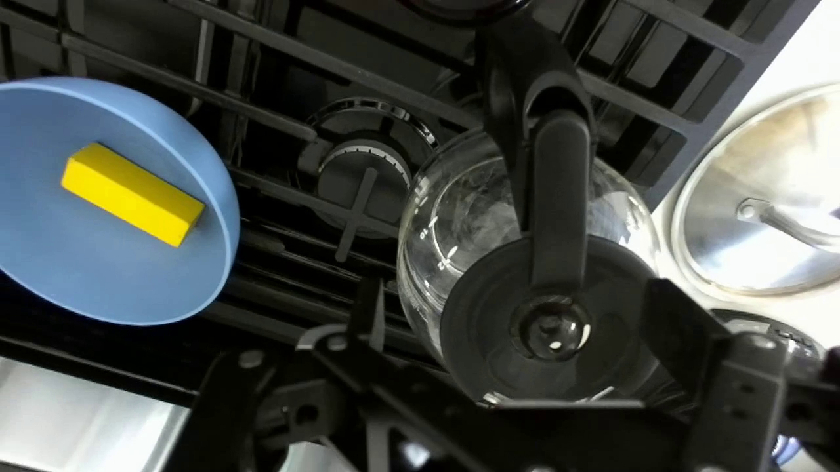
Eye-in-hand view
1. I'm wondering whether the yellow block is less wide than 2 cm.
1: Yes
2: No
2
